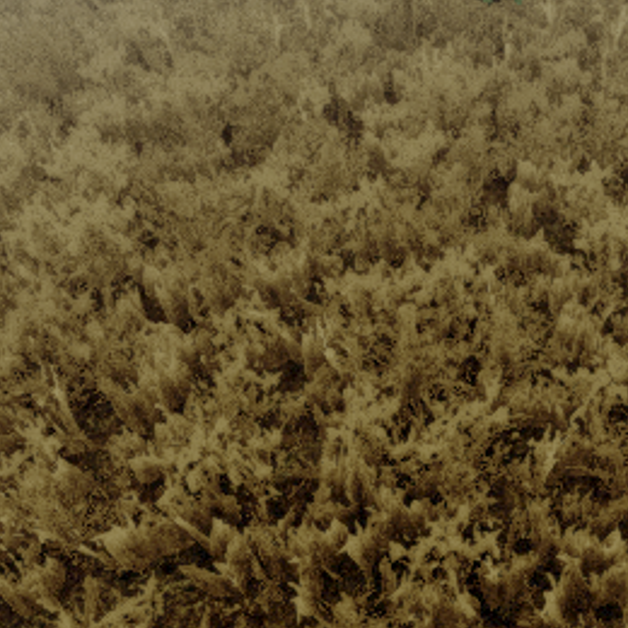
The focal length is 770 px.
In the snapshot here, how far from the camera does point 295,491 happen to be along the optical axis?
4.44 meters

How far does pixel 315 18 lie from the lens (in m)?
7.88

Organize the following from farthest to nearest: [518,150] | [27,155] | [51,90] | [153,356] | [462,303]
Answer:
[51,90] > [27,155] > [518,150] > [153,356] > [462,303]

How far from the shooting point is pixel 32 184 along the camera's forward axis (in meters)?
6.78

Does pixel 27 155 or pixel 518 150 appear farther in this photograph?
pixel 27 155

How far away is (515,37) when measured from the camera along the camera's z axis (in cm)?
767

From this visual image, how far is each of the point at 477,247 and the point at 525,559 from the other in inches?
94.0

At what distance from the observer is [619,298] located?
5.03 metres

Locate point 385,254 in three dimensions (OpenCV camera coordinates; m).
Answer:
(0.56, -0.44, 5.70)

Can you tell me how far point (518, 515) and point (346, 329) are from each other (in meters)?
1.59

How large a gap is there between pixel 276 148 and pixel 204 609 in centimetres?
404

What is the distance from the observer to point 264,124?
7.11 meters

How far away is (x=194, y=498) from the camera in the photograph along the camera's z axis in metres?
4.29

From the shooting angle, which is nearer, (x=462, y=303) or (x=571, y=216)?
(x=462, y=303)

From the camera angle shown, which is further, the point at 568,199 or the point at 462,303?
the point at 568,199

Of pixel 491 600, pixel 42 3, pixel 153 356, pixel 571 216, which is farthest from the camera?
pixel 42 3

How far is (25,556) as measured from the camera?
4.52 metres

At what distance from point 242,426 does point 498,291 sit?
1841 mm

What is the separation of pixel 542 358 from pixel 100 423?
108 inches

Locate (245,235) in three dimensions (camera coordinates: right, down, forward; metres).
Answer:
(-0.47, -0.61, 6.17)

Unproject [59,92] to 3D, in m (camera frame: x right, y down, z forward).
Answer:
(-2.46, -2.24, 8.46)

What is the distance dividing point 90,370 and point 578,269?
10.9ft

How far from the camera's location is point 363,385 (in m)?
4.48
